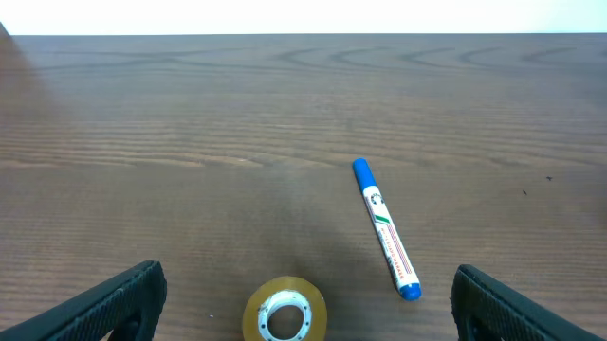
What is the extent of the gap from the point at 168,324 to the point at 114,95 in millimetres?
346

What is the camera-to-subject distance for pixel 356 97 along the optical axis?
41.4 cm

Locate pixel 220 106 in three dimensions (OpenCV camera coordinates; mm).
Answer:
(-112, -85, 404)

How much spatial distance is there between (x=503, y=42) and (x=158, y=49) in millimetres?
595

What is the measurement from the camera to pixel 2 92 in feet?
1.426

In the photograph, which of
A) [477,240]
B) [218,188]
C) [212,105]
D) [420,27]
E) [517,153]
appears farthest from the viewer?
[420,27]

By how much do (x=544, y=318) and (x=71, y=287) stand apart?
0.294 meters

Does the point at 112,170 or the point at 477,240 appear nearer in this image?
the point at 477,240

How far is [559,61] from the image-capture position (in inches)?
18.88

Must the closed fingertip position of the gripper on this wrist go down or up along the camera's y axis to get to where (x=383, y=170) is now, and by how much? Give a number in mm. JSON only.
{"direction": "up", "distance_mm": 34}

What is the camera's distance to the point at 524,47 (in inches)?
20.17

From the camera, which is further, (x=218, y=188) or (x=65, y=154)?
(x=65, y=154)

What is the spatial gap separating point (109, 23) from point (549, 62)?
752 mm

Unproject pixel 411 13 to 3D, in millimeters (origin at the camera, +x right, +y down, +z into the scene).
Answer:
(186, -279, 541)

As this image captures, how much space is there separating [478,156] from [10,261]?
0.446 meters

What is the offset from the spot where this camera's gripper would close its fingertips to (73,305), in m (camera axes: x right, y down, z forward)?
(-0.049, -0.005, -0.030)

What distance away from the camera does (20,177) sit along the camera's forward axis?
0.318m

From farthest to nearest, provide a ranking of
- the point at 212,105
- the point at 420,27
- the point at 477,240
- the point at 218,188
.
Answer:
the point at 420,27 → the point at 212,105 → the point at 218,188 → the point at 477,240

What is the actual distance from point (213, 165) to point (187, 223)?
7.4 centimetres

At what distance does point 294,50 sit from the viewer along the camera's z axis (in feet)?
1.685

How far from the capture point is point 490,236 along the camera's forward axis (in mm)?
263

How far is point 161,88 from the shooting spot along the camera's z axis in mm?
436

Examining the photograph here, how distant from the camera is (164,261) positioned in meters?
0.250

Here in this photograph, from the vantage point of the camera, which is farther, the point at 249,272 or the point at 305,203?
the point at 305,203

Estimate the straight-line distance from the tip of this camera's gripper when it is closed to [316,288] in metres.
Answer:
0.132

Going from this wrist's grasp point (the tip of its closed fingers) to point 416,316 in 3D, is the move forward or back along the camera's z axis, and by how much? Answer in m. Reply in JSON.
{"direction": "forward", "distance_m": 0.123}

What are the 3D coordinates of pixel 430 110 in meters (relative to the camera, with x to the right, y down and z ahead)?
(0.158, -0.078, 0.391)
